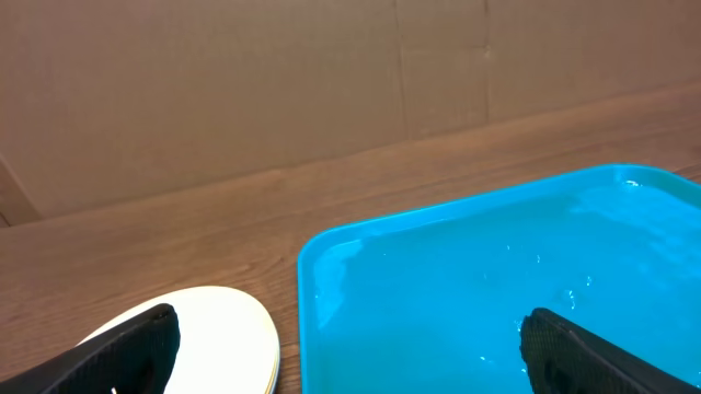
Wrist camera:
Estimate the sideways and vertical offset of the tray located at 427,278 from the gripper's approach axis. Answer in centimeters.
6.9 centimeters right, 13.8 centimeters down
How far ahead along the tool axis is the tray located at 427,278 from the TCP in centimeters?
19.1 centimeters
